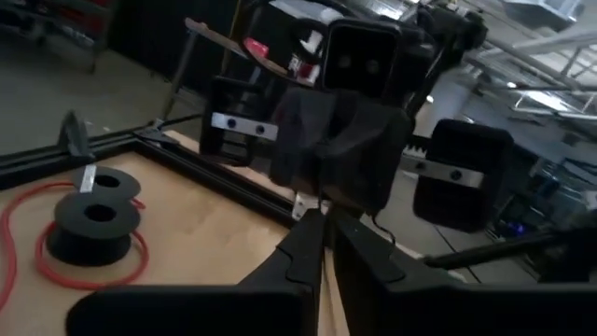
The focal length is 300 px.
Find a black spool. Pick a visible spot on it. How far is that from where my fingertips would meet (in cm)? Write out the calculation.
Where the fingertips would meet: pixel (328, 223), depth ≈ 11.0 cm
Black spool: pixel (93, 222), depth ≈ 26.0 cm
Forward = object depth − fingertip depth = 26.0 − 11.0 = 15.0 cm
Right of the fingertips ≈ -18.9 cm
Down from the fingertips ≈ 2.6 cm
Straight-line distance = √(forward² + right² + down²) = √(15.0² + (-18.9)² + 2.6²) = 24.3 cm
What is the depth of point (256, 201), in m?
0.494
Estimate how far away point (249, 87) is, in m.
0.210
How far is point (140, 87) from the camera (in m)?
3.461
